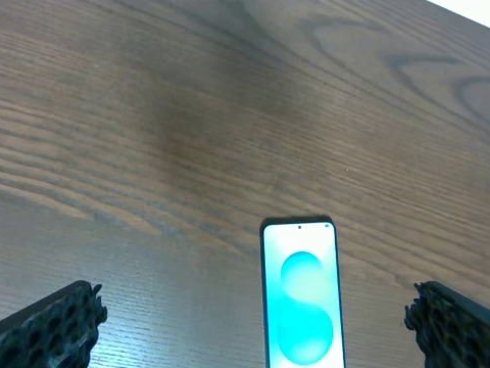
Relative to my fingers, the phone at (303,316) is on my right.
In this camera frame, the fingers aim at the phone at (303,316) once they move down.
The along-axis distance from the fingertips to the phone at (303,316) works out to 150 millimeters.
